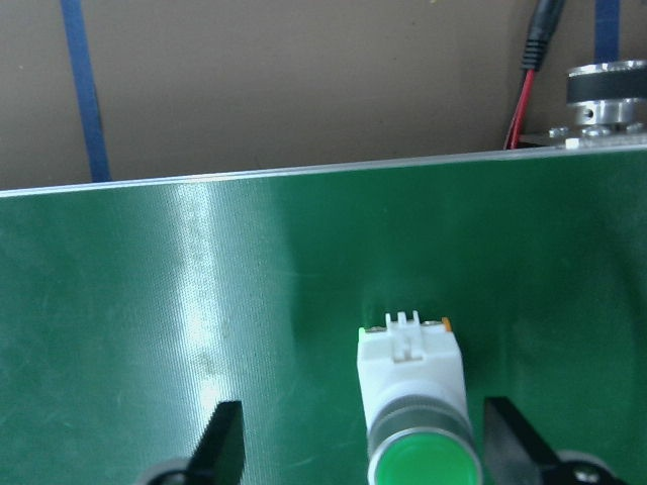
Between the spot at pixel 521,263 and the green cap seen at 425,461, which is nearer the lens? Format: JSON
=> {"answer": "green cap seen at 425,461"}
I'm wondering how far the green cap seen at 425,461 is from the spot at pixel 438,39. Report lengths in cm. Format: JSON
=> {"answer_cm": 17.2}
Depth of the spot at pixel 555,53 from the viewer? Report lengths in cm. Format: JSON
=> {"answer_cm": 20.5}
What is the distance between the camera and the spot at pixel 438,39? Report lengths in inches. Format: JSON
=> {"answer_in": 8.2}
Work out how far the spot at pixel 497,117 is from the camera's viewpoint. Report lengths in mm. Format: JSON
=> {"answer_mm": 213}
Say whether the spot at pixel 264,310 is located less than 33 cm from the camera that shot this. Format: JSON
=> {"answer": true}
